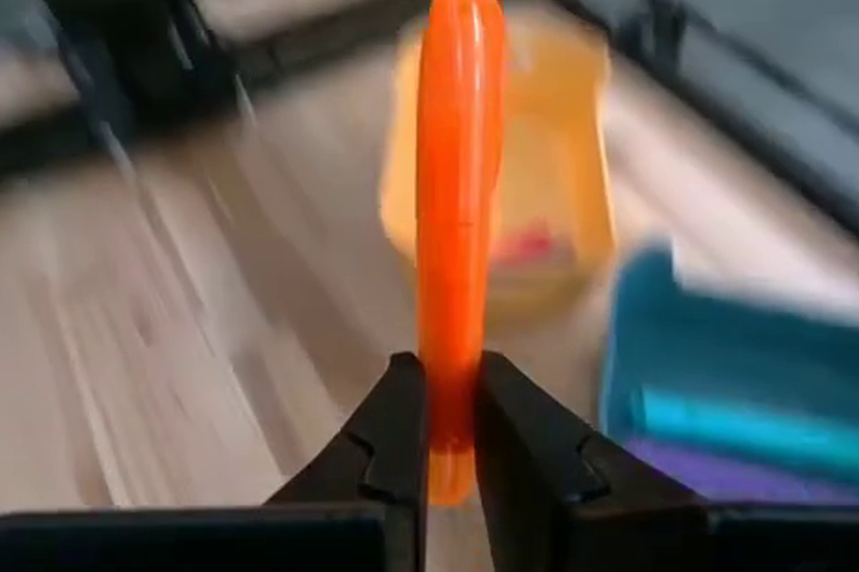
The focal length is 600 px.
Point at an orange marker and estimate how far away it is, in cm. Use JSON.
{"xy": [454, 201], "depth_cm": 9.3}
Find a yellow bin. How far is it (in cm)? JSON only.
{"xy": [536, 162], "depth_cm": 46.2}
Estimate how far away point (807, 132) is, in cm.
168.0
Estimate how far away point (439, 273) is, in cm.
9.6
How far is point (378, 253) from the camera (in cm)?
42.2
